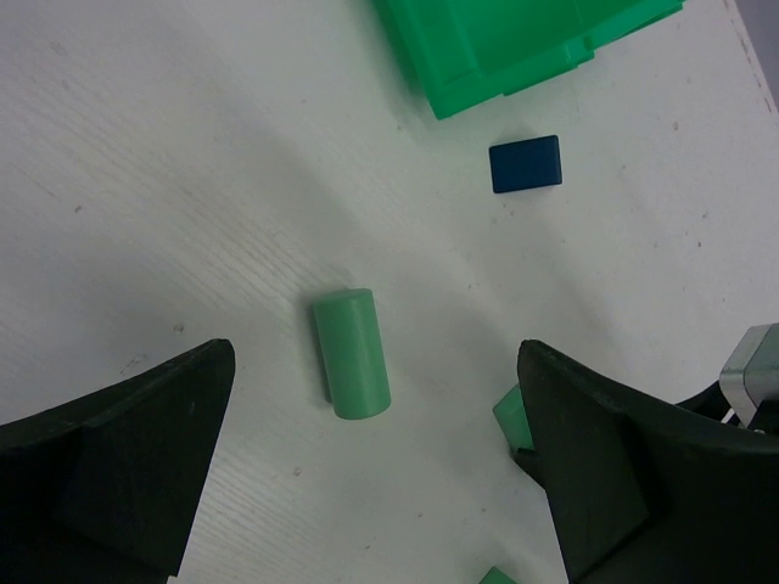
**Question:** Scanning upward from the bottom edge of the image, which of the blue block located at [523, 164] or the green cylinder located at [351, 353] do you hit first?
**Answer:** The green cylinder.

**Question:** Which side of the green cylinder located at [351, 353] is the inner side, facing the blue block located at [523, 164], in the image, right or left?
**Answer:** Right.

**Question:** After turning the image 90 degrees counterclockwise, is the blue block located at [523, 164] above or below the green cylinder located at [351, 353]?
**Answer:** Above.

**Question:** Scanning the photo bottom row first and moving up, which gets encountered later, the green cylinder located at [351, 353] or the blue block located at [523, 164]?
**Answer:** The blue block.

